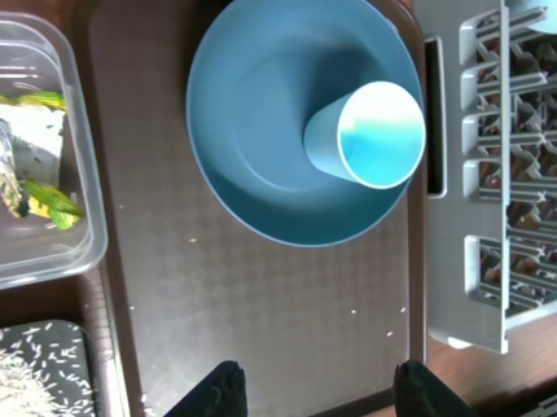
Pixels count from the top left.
**Question:** In a list sorted by decreasing x-coordinate, would an object exactly at the image centre come after or before the light-blue cup?
**Answer:** After

**Question:** Would pulling the light-blue cup to the left bring it closer to the centre of the photo?
**Answer:** Yes

